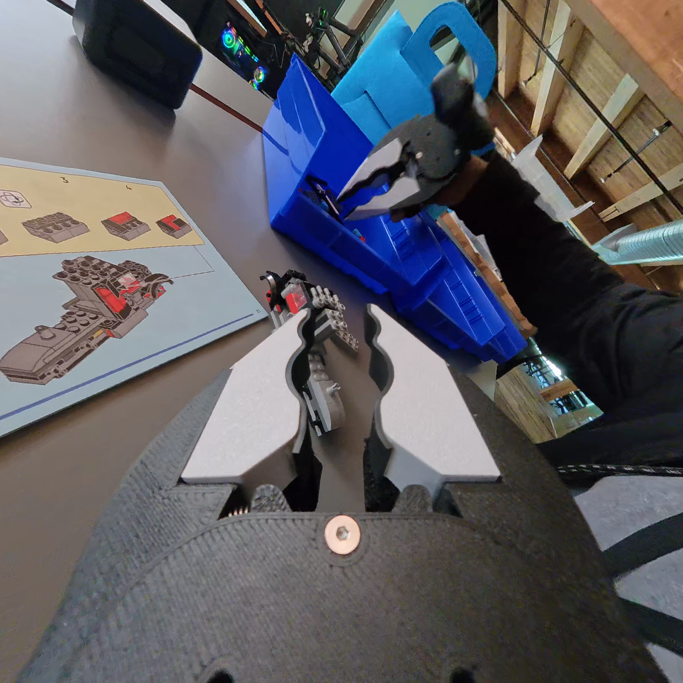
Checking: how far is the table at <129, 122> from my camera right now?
Depth: 8.9 in.
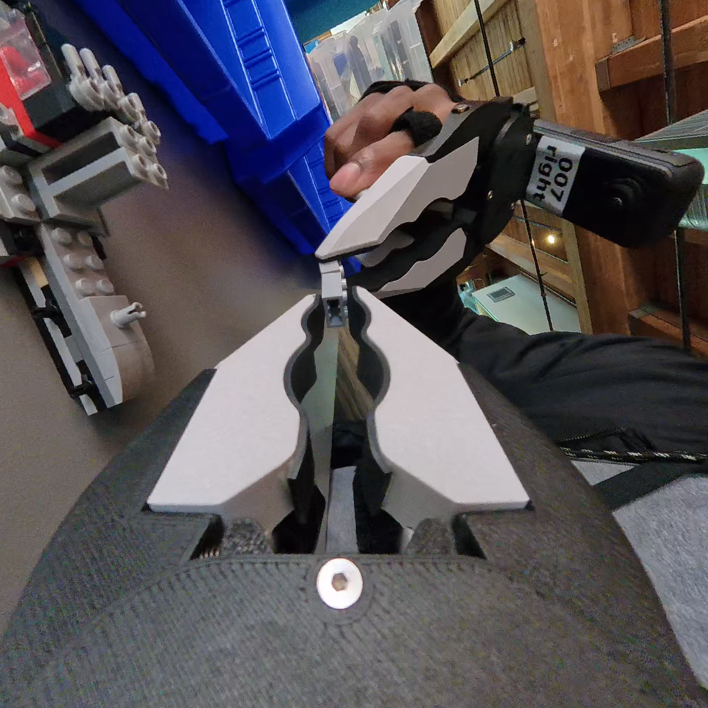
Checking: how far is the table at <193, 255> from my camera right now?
Depth: 8.4 in.
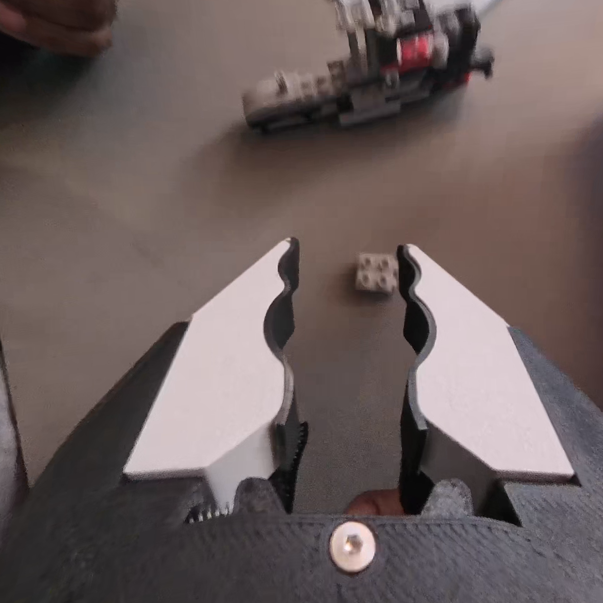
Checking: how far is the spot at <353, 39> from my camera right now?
Depth: 6.4 in.
